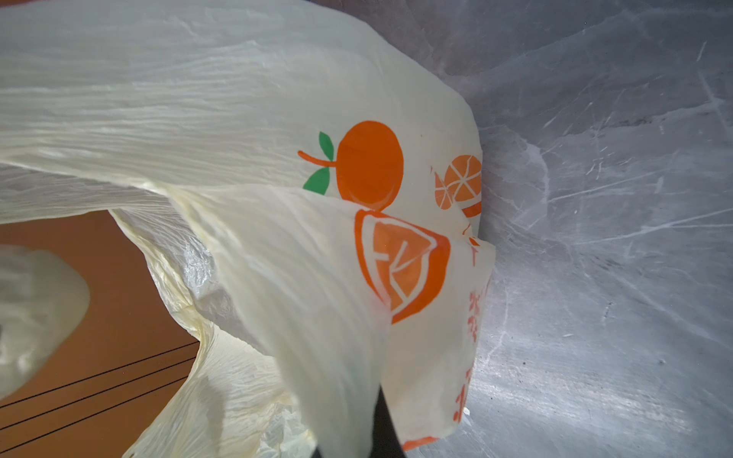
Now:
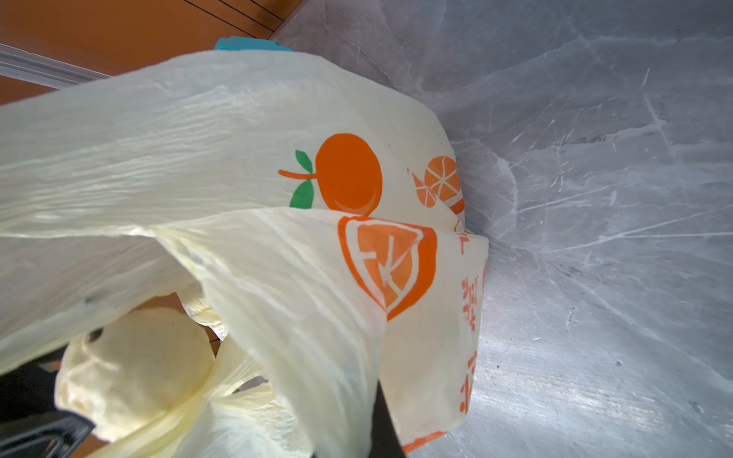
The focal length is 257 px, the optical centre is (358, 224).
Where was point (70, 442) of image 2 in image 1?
moved
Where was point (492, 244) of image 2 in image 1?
[520, 236]
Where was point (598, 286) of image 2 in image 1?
[639, 279]
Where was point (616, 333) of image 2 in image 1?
[659, 330]
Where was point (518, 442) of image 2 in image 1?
[545, 442]
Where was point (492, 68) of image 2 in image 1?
[523, 49]
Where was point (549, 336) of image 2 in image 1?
[582, 332]
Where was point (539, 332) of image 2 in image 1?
[570, 328]
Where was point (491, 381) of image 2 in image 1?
[517, 378]
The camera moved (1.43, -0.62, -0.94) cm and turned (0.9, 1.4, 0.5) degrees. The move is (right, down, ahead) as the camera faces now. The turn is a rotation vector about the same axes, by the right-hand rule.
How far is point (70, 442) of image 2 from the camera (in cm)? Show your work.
In image 1: it moved, so can't triangulate
Depth by eye ≈ 13.6 cm
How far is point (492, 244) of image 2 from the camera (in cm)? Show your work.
In image 1: (520, 236)
Lens distortion: small
Without the rotation = (520, 236) rotated by (-0.9, -1.4, -0.5) degrees = (512, 238)
Disparity in x = 512 - 492 = 20 px
Pixels from centre = 512 - 358 = 154 px
Depth = (focal length · move right - pixels from centre · move ahead) / disparity = (257 · 1.43 - 154 · (-0.94)) / 20 = (367.51 - (-144.76)) / 20 = 512.27 / 20 = 25.6 cm
